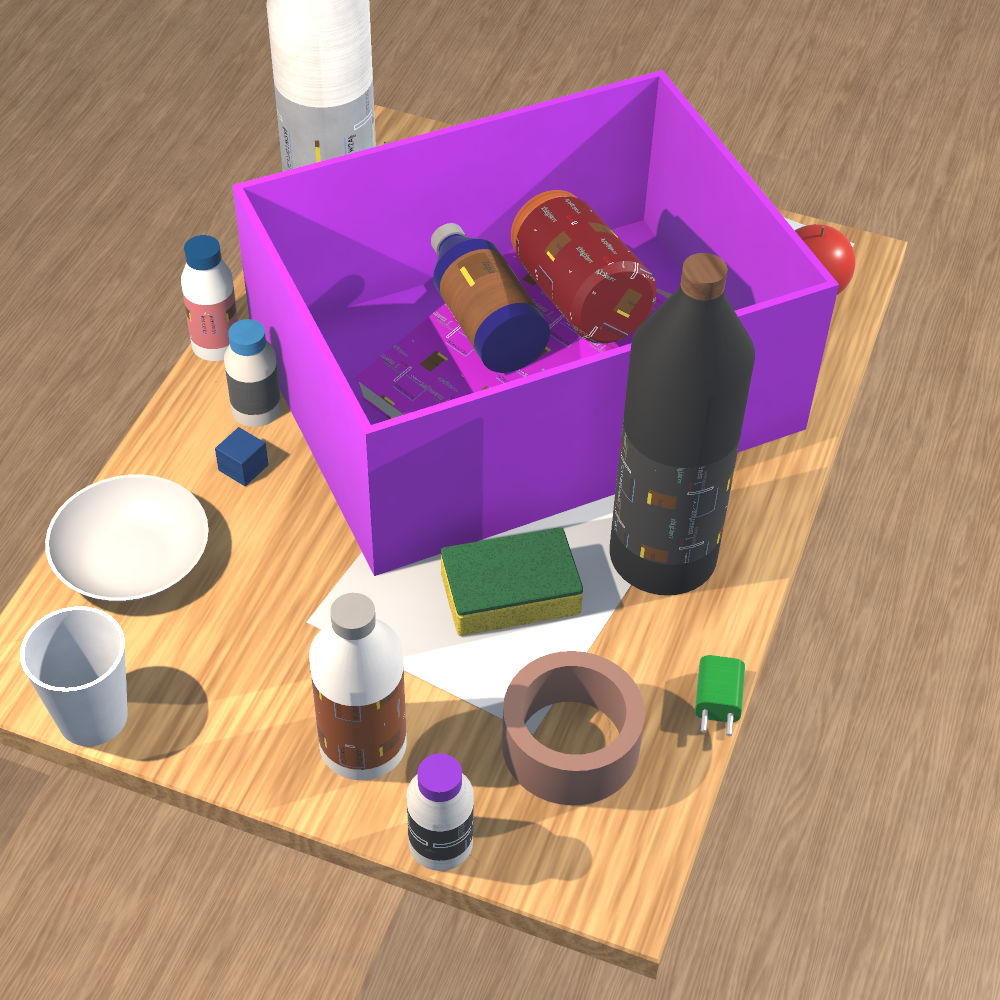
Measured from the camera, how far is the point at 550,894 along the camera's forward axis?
122.3 centimetres

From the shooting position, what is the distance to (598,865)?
1239 millimetres

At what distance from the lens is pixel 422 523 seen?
4.508ft

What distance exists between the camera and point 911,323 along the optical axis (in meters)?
2.948

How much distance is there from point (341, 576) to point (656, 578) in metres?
0.251

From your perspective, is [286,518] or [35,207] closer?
[286,518]

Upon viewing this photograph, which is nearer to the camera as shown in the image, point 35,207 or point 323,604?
point 323,604

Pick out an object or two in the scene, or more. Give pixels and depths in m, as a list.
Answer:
- jar (583, 266): 1.408 m
- cup (75, 662): 1.297 m

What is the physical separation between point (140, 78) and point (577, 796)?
242.9 cm

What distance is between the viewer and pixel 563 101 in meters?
1.519

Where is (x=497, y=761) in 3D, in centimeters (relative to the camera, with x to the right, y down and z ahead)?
(-0.2, 19.3, 129.1)

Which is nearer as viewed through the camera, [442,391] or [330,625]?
[330,625]

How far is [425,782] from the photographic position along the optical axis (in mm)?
1170

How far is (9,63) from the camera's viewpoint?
335.8cm

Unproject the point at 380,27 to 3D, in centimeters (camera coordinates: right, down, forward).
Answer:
(-23.6, -93.4, 345.4)

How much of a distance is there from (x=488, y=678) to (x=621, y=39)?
2.364 meters

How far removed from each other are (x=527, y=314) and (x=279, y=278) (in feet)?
0.668

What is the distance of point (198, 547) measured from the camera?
1.389 meters
